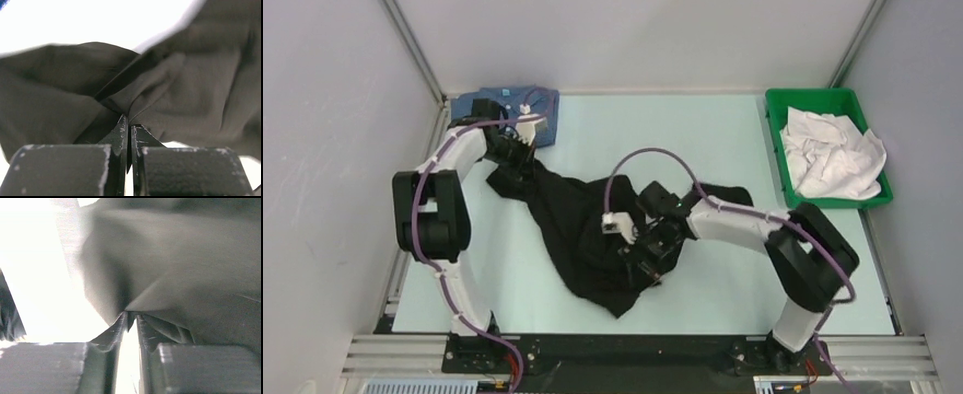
Between the surface at 257,116 and the black shirt at pixel 183,86, what's closest to the camera?
a. the surface at 257,116
b. the black shirt at pixel 183,86
-> b
Please verify whether the lens is less than 13 inches from the surface at 111,55.
a. No
b. Yes
-> b
I'd like the distance from the camera to the surface at 156,83.
a. 41.8 inches
b. 6.3 inches
c. 22.2 inches
d. 11.8 inches
-> b
